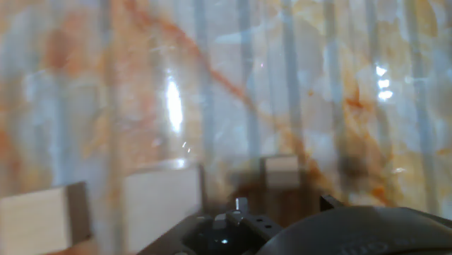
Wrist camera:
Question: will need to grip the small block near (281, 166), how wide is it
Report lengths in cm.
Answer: 3.1 centimetres.

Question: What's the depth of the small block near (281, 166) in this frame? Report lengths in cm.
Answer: 29.2 centimetres.

